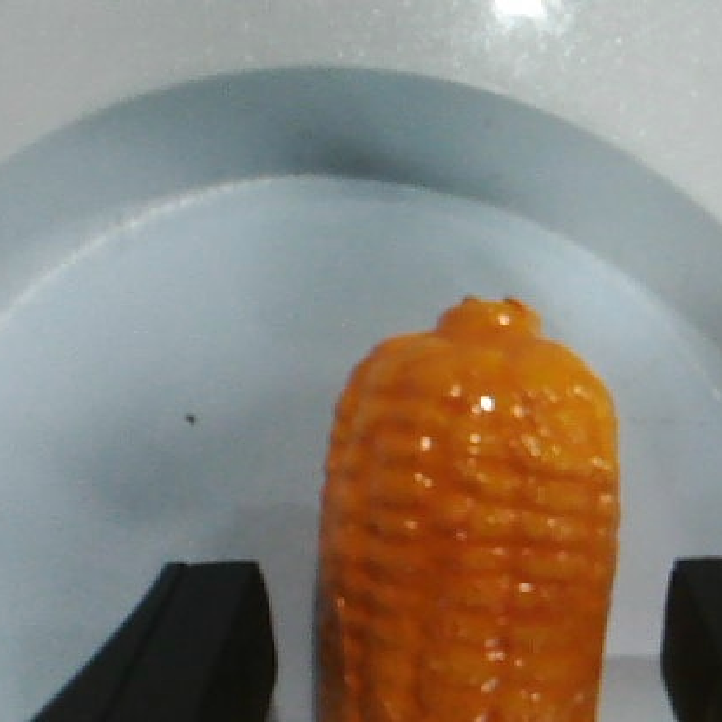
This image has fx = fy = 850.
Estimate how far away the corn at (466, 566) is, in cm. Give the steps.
Actual size: about 4.1 cm
Edges: (320, 563), (614, 571)
Apparent size = sqrt((614 - 320)^2 + (571 - 563)^2) = 294 px
Depth = focal length * actual size / apparent size = 850 * 4.1 / 294 = 11.9 cm
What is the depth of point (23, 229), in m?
0.148
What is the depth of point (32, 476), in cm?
14.6
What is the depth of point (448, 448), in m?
0.112
